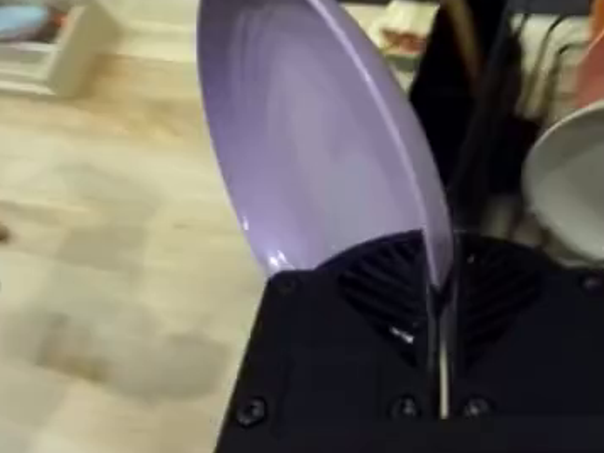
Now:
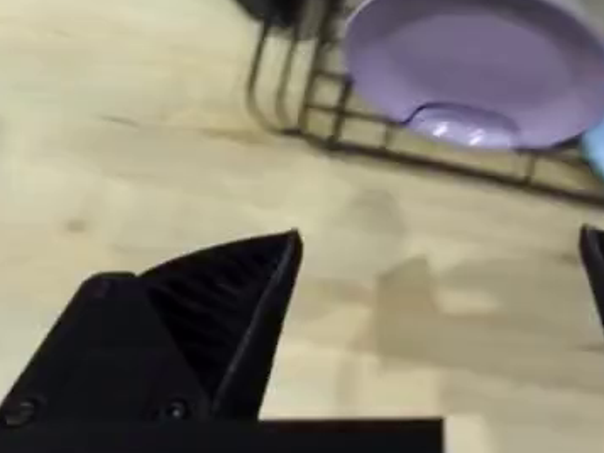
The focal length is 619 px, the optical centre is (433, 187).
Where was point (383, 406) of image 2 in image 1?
out of view
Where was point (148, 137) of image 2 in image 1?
hidden
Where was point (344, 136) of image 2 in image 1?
hidden
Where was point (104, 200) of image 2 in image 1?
hidden
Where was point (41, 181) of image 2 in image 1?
hidden
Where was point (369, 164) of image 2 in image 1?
hidden
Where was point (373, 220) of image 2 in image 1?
hidden
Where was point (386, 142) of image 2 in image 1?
hidden
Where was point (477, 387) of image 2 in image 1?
out of view
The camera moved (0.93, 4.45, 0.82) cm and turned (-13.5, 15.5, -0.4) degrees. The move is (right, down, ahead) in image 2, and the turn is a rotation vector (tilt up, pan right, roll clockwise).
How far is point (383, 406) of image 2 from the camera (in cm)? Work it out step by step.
Match in image 1: out of view, so can't triangulate
Estimated depth ~ 44.2 cm
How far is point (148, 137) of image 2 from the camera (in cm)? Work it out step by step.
Match in image 1: hidden, so can't triangulate
Estimated depth ~ 46.7 cm
